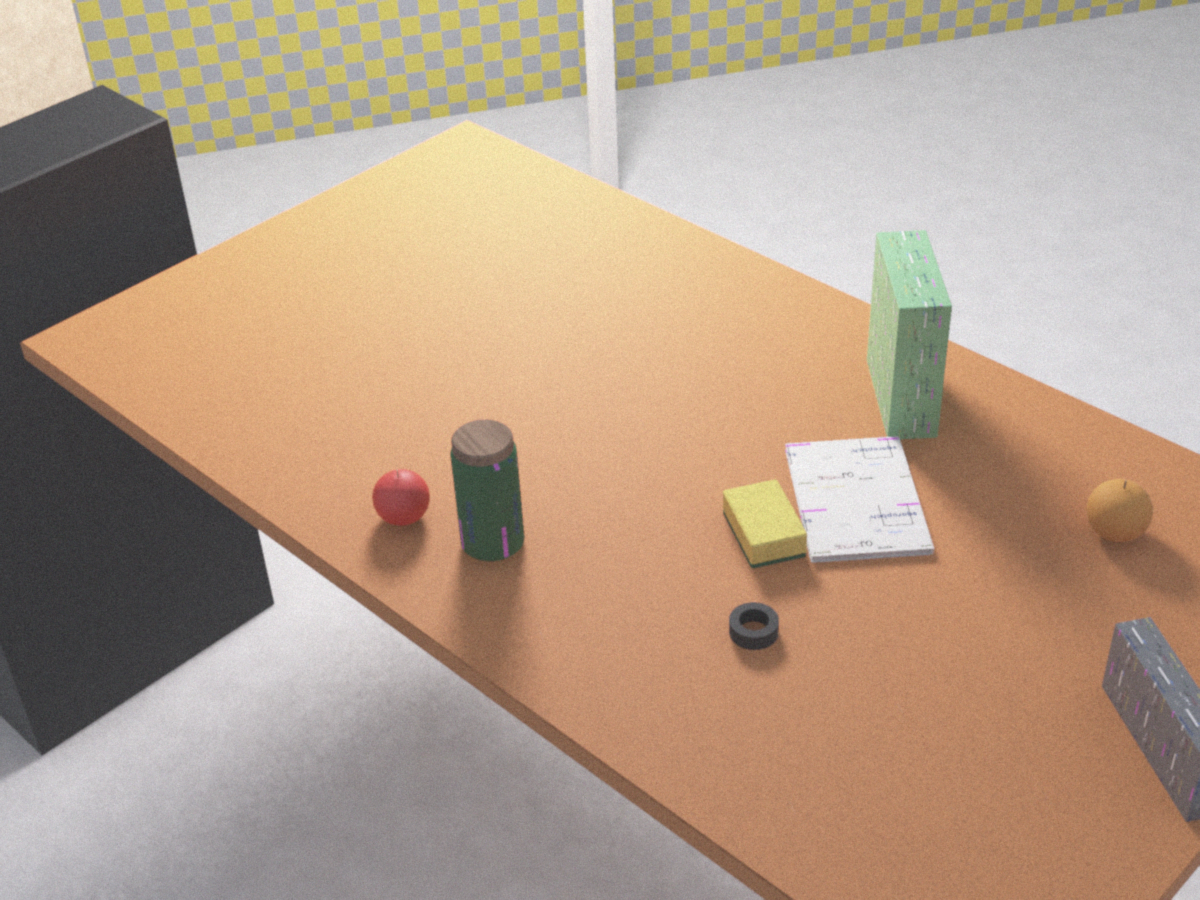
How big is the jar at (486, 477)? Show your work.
Physical size ≈ 16.2 cm
Edges: (480, 420), (495, 560)
Size in the image = sqrt((495 - 480)^2 + (560 - 420)^2) = 141 px
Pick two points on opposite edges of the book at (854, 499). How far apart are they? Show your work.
Physical size ≈ 13.7 cm
Edges: (798, 503), (916, 495)
Size in the image = sqrt((916 - 798)^2 + (503 - 495)^2) = 118 px
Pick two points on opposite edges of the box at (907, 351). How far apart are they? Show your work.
Physical size ≈ 25.1 cm
Edges: (901, 438), (917, 230)
Size in the image = sqrt((917 - 901)^2 + (438 - 230)^2) = 209 px
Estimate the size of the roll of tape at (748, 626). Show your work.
Physical size ≈ 5.1 cm
Edges: (729, 626), (778, 626)
Size in the image = 778 - 729 = 49 px
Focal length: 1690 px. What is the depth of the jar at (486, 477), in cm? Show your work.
Distance from the camera = focal length * physical size / size in the image = 1690 * 16.2 / 141 = 194.2 cm
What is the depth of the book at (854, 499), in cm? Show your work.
Distance from the camera = focal length * physical size / size in the image = 1690 * 13.7 / 118 = 196.2 cm
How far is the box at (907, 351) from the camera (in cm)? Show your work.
Distance from the camera = focal length * physical size / size in the image = 1690 * 25.1 / 209 = 203.0 cm
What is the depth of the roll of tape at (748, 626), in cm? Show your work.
Distance from the camera = focal length * physical size / size in the image = 1690 * 5.1 / 49 = 175.9 cm
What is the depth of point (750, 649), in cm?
176.7
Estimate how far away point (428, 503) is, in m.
1.929
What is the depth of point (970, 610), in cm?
180.0
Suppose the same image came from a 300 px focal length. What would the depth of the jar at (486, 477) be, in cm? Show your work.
Distance from the camera = focal length * physical size / size in the image = 300 * 16.2 / 141 = 34.5 cm
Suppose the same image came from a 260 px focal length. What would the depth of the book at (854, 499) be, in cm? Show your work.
Distance from the camera = focal length * physical size / size in the image = 260 * 13.7 / 118 = 30.2 cm
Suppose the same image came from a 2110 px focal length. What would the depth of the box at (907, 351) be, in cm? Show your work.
Distance from the camera = focal length * physical size / size in the image = 2110 * 25.1 / 209 = 253.4 cm
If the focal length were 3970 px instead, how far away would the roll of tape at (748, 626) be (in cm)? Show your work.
Distance from the camera = focal length * physical size / size in the image = 3970 * 5.1 / 49 = 413.2 cm
